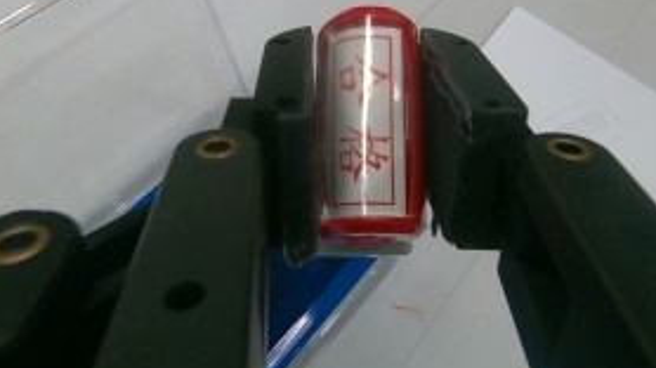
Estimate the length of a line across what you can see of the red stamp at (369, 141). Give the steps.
Actual size ≈ 4.8 cm
Edge pixels: (369, 8), (369, 246)
Size in the image = 246 - 8 = 238 px
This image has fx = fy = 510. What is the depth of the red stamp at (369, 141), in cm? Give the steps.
Depth = focal length × actual size / size in the image = 510 × 4.8 / 238 = 10.3 cm
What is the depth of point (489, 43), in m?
0.272
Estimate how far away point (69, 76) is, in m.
0.238
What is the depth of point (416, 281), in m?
0.209
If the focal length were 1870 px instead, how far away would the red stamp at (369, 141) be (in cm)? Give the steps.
Depth = focal length × actual size / size in the image = 1870 × 4.8 / 238 = 37.7 cm
